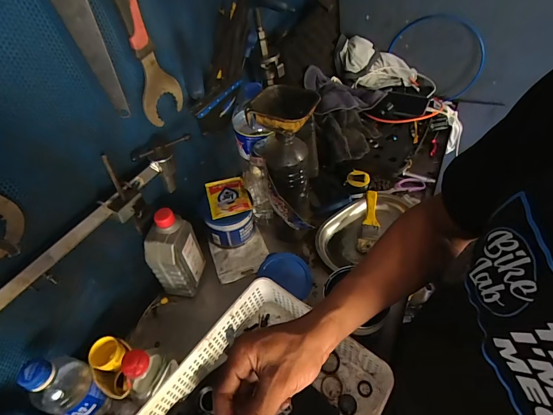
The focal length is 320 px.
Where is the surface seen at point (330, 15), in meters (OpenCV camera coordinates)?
(0.140, -0.495, 0.801)

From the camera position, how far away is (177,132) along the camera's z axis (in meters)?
0.539

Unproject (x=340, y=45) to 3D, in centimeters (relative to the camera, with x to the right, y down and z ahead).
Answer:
(18.2, -46.1, 88.6)

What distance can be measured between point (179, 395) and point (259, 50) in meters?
0.613

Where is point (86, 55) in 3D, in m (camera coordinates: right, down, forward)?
(-0.219, -0.176, 0.367)

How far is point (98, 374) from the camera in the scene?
1.526 feet

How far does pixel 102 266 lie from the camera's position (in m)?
0.499

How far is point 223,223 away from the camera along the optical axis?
2.038ft

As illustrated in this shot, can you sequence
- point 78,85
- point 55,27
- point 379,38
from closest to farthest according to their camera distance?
point 55,27 → point 78,85 → point 379,38

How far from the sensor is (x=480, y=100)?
868mm

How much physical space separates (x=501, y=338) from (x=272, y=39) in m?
0.650

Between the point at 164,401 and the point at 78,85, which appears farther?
the point at 164,401

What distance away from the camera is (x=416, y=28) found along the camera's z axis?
821 mm

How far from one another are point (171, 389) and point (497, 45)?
3.252ft

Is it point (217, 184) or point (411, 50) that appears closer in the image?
point (217, 184)

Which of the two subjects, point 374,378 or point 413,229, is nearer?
point 413,229

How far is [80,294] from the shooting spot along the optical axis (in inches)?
18.40

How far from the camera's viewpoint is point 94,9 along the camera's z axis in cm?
38.8

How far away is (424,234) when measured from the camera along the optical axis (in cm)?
40.1

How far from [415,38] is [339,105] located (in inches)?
12.32

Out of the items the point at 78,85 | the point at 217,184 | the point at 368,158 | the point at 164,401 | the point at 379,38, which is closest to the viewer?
the point at 78,85

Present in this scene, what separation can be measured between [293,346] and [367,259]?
141 millimetres

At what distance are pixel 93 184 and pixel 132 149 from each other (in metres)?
0.072
